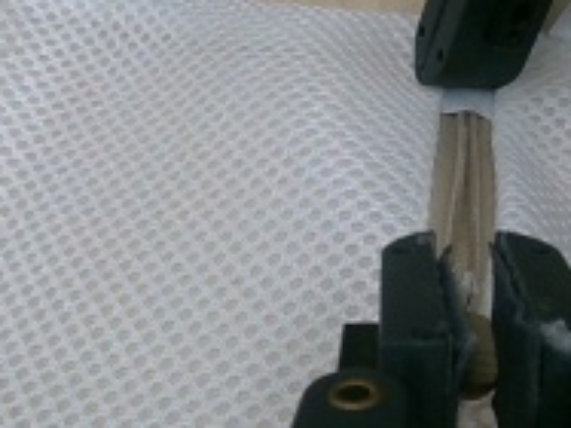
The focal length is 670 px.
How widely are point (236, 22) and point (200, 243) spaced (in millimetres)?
70

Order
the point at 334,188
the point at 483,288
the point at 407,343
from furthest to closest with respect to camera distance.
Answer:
the point at 334,188, the point at 483,288, the point at 407,343

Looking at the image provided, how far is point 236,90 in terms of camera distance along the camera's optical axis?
0.599 ft

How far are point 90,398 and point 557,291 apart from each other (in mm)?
106

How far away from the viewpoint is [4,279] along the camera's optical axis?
0.17 meters

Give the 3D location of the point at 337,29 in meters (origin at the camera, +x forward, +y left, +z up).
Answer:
(0.185, -0.015, 0.051)

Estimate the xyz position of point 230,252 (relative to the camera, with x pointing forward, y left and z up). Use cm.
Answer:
(15.9, 1.2, -0.9)

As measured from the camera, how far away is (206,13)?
198 mm

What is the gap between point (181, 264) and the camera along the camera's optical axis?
160 millimetres

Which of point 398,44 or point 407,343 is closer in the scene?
point 407,343

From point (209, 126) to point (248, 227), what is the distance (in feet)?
0.11

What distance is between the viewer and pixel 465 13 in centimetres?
14.6

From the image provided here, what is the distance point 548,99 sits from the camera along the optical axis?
0.16 metres

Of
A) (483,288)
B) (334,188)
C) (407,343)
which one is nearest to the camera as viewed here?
(407,343)

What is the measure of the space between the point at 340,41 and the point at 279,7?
24 mm

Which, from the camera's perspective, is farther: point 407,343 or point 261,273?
point 261,273

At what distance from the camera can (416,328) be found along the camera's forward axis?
0.248 feet

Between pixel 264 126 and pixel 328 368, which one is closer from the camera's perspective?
pixel 328 368

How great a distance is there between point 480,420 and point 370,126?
81 millimetres

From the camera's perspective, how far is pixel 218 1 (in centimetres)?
20.0

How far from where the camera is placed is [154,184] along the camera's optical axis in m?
0.17

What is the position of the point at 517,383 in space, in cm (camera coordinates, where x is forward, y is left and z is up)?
(7.9, -2.9, -2.1)
